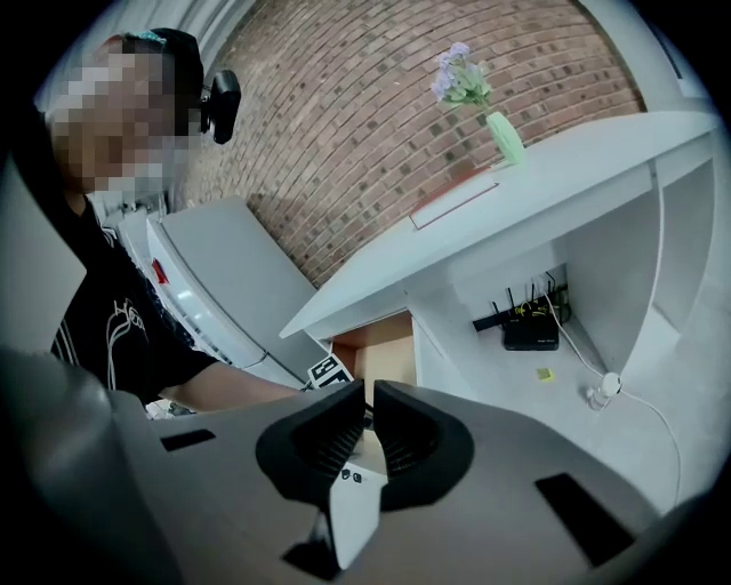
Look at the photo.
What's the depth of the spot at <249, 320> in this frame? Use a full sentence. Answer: By my estimate, the spot at <249, 320> is 0.719 m from the camera.
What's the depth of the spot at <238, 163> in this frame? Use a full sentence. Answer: By my estimate, the spot at <238, 163> is 0.822 m from the camera.
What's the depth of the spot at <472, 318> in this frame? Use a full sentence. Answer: By my estimate, the spot at <472, 318> is 0.843 m from the camera.
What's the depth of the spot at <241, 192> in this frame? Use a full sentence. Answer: By my estimate, the spot at <241, 192> is 0.938 m from the camera.
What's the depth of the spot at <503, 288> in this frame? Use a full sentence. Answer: By my estimate, the spot at <503, 288> is 0.700 m from the camera.
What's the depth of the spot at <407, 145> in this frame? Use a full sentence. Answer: By my estimate, the spot at <407, 145> is 0.592 m from the camera.
